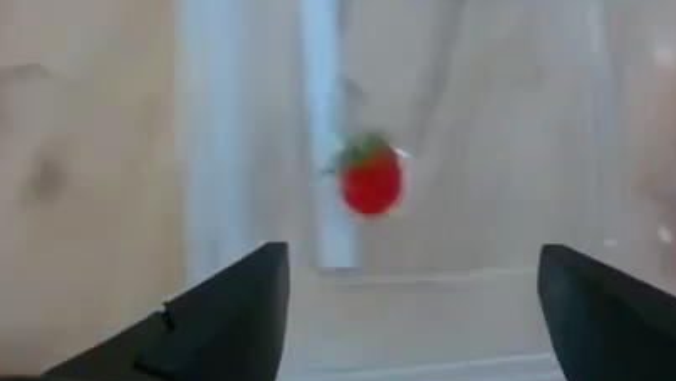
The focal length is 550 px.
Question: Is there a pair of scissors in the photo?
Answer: No, there are no scissors in view.

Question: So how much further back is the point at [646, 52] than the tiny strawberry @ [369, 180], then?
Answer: The offset in depth of the point at [646, 52] relative to the tiny strawberry @ [369, 180] is 1.2 inches.

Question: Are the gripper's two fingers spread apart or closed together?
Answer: Spread apart

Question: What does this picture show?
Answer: A blurry view from a gripper with two dark fingers shows a small red fruit-like object with a green top in or over a clear container.

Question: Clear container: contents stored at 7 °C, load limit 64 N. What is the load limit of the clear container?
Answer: 64 N

